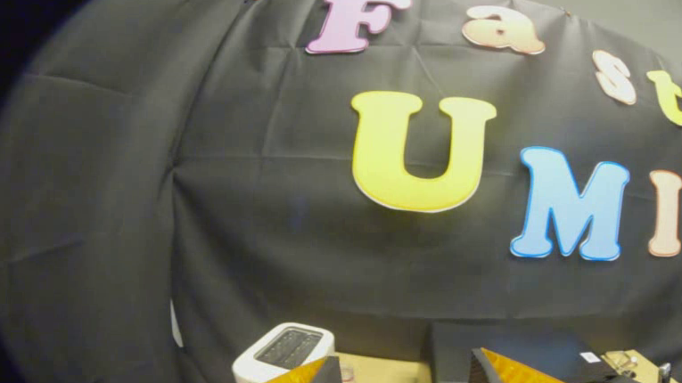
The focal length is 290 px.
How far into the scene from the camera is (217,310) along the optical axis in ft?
2.378

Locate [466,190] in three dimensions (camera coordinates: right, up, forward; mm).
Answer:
(282, 9, 600)

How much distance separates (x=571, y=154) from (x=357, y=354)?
83.2 centimetres

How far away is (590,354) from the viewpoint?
0.280 m

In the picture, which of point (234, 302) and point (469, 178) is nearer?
point (469, 178)

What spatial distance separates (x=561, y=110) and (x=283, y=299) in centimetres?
93.4

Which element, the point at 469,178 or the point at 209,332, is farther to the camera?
the point at 209,332

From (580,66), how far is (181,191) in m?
1.254

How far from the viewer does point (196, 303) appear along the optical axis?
740mm

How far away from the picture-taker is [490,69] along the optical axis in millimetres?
626

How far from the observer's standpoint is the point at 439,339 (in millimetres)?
425

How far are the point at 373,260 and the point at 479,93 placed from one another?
0.546 metres

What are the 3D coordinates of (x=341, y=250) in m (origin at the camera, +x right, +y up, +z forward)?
(-0.002, -0.156, 0.653)

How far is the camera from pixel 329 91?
2.353 feet

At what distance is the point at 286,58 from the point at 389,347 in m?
0.957

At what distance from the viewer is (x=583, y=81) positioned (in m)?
0.549

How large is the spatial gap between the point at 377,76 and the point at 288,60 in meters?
0.276

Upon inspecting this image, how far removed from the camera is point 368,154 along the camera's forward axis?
26.09 inches

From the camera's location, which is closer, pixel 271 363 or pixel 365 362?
pixel 271 363

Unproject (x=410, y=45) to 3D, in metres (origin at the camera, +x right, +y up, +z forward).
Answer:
(0.168, 0.474, 0.691)

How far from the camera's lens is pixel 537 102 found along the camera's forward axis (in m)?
0.585
